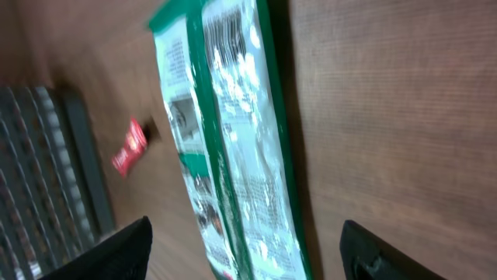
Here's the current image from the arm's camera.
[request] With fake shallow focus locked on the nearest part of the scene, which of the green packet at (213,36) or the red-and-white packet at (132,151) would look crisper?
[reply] the green packet
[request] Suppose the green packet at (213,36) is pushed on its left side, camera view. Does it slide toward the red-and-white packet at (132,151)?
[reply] no
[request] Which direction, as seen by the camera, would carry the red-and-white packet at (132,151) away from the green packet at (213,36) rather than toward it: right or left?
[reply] left
